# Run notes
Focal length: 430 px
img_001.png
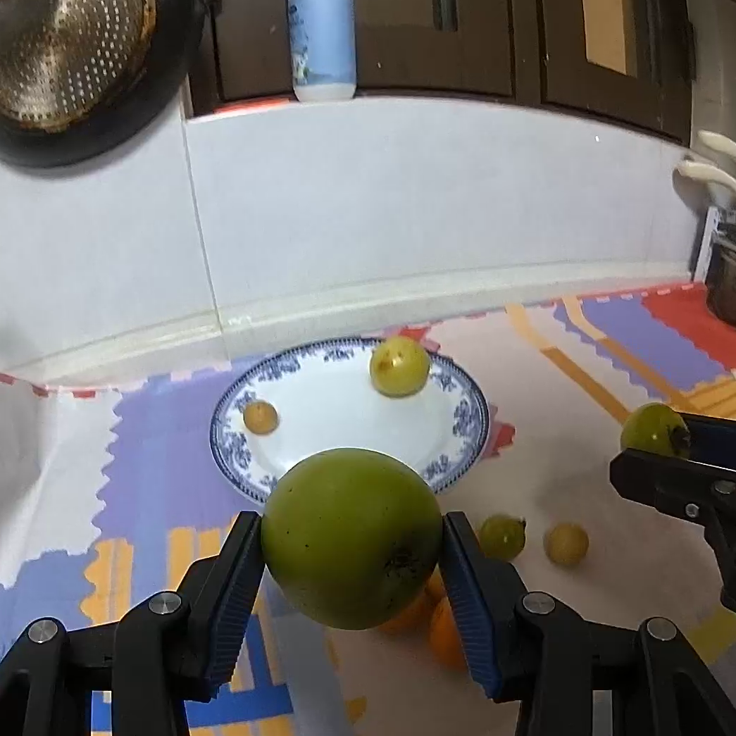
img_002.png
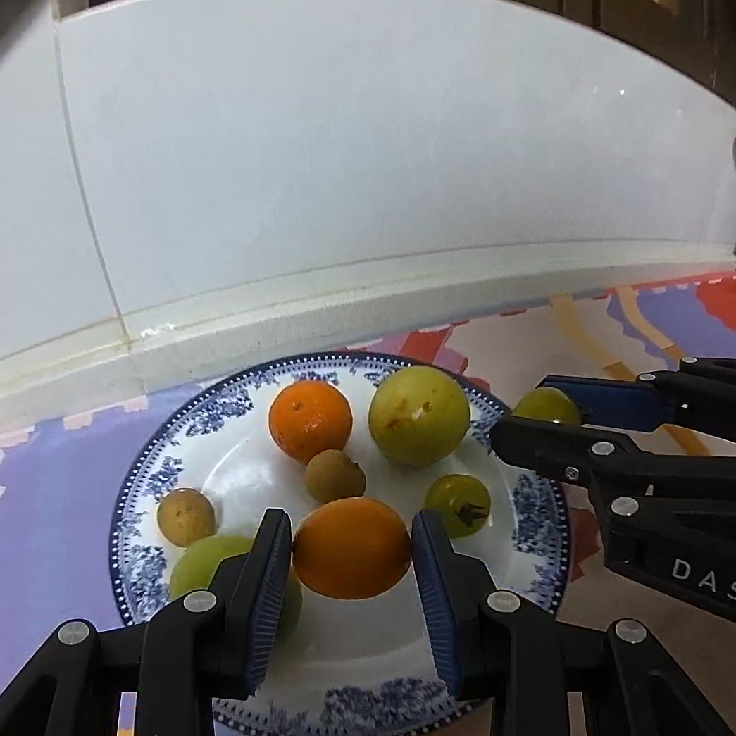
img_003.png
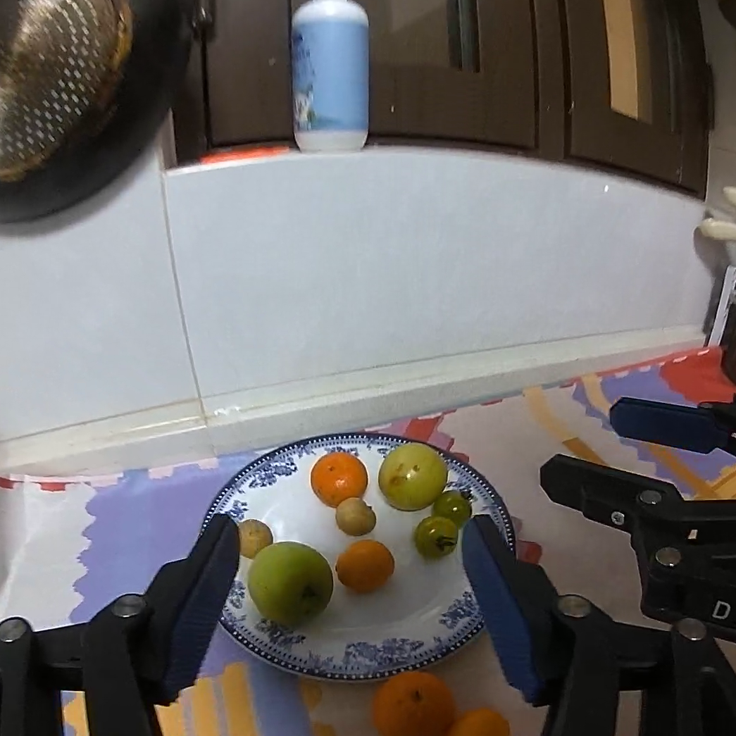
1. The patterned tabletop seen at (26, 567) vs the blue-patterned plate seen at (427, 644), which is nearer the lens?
The blue-patterned plate.
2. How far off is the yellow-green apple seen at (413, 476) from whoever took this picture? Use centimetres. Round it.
29 cm.
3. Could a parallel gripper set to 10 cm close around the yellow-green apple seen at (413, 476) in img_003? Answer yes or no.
Yes.
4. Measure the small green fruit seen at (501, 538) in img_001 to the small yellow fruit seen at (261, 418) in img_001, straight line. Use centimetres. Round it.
20 cm.
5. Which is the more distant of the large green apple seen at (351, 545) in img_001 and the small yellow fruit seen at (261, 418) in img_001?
The small yellow fruit.
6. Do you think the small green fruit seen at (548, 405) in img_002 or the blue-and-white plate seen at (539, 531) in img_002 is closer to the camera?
The small green fruit.
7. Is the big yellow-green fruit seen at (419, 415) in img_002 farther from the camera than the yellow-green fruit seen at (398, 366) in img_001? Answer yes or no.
No.
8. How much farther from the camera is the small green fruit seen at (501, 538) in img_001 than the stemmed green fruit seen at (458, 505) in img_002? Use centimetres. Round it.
5 cm.
